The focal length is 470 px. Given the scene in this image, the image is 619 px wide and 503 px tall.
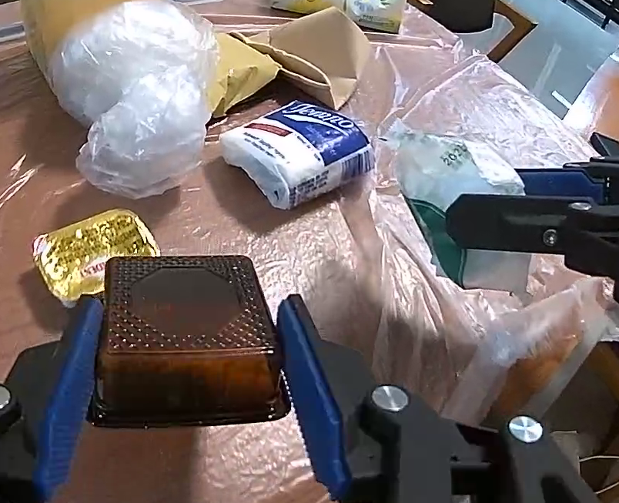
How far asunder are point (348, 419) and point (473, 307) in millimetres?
166

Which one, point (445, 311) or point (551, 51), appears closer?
point (445, 311)

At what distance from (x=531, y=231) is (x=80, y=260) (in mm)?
166

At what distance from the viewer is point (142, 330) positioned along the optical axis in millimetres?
109

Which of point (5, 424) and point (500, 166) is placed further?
point (500, 166)

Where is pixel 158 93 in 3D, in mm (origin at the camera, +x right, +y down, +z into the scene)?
(-63, -68, 187)

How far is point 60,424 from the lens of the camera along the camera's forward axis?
7.2 centimetres

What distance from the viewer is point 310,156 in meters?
0.224

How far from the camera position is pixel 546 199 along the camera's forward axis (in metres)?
0.141

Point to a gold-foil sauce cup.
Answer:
(93,253)

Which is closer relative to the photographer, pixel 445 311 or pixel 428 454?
pixel 428 454

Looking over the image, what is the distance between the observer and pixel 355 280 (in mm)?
222

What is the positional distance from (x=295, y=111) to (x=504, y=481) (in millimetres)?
216

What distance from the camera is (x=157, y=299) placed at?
119 mm

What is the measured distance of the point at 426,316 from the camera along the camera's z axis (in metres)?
0.218

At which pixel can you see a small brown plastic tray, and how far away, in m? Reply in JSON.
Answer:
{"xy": [189, 334], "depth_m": 0.112}

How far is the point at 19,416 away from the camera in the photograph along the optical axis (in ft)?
0.224

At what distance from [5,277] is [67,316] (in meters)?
0.035

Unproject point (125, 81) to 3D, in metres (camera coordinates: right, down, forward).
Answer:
(-0.082, -0.078, 0.193)

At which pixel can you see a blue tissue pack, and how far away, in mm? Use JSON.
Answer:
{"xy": [301, 152], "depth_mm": 223}
